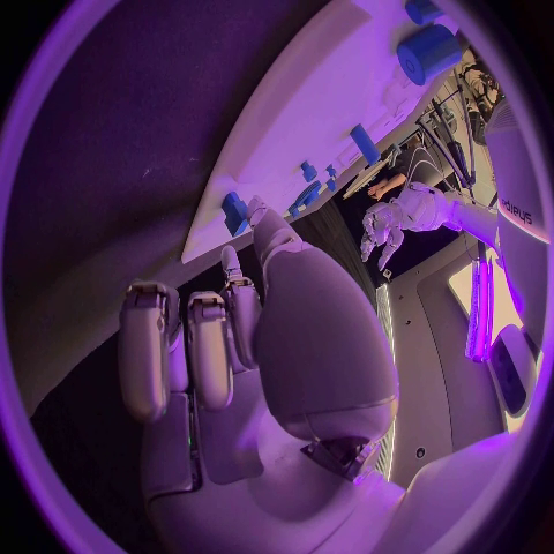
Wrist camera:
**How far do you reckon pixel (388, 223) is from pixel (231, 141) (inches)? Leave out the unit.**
15.8

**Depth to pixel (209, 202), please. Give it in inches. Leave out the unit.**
4.5

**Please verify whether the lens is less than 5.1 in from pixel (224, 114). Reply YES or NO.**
YES

